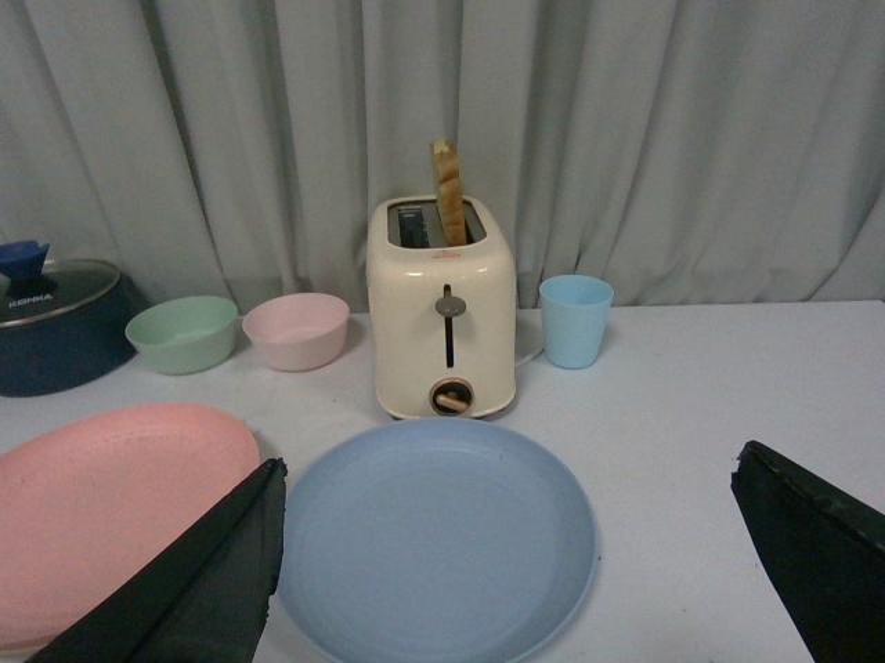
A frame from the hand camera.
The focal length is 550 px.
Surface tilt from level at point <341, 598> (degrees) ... 7 deg
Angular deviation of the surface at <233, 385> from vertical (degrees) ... 90 deg
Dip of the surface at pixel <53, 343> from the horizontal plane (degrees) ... 87 deg
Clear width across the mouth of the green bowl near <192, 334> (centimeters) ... 10 cm
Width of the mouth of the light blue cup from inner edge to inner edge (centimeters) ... 7 cm
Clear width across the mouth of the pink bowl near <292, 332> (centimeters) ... 11 cm
